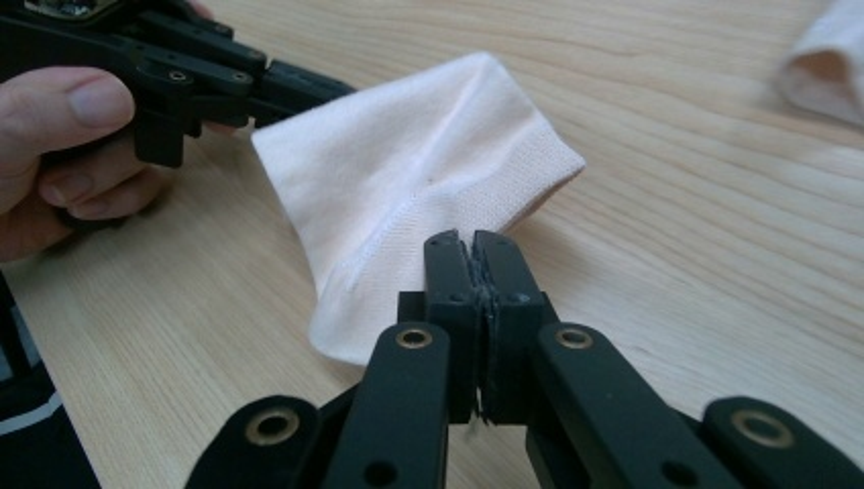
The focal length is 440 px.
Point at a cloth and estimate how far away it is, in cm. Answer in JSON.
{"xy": [433, 155], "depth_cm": 11.7}
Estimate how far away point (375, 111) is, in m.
0.12
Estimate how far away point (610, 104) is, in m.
0.17
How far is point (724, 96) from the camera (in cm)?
16.1
